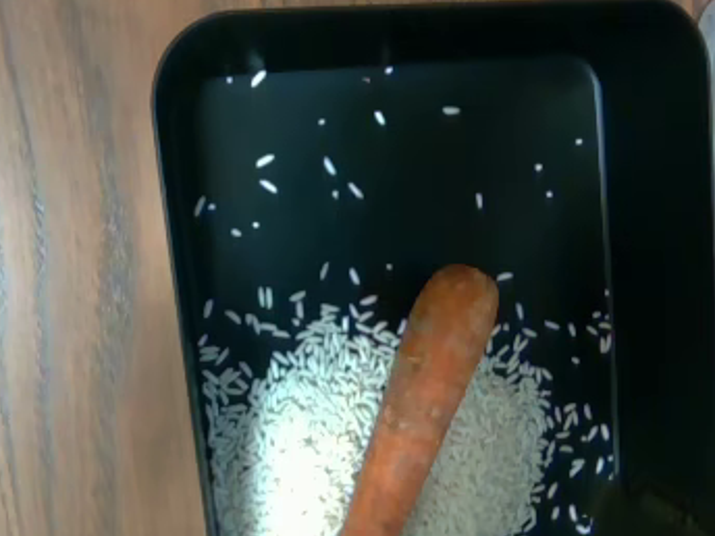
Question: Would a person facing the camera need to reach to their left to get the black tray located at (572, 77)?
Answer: yes

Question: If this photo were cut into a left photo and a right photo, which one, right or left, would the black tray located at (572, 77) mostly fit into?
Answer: right

